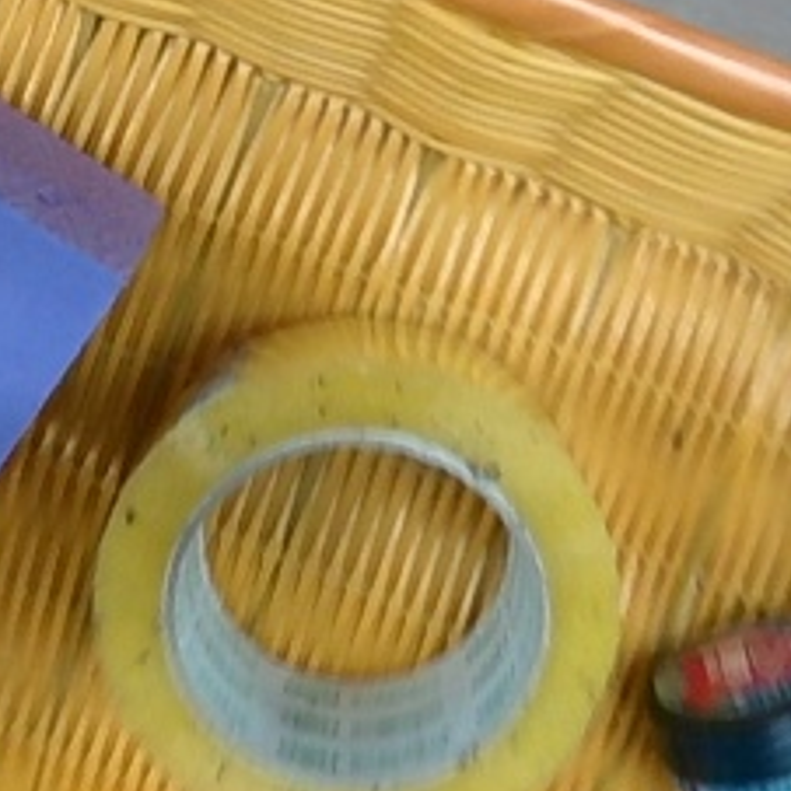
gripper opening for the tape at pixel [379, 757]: 11cm.
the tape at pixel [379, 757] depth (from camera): 30cm.
